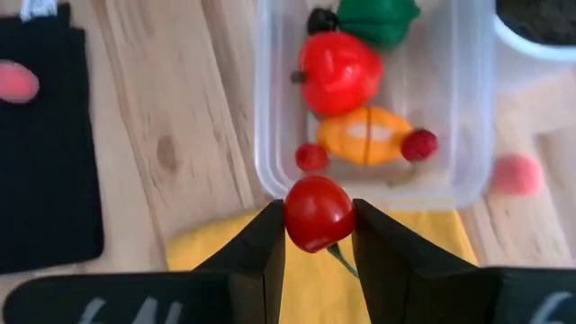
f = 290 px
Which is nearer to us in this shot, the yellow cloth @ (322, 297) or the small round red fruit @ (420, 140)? Looks like the small round red fruit.
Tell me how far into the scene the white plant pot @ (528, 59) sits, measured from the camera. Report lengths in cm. Maybe 16.2 cm.
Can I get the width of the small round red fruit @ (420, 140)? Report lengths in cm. It measures about 2.3 cm.
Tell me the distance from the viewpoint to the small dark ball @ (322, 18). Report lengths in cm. I'd say 22.1 cm.
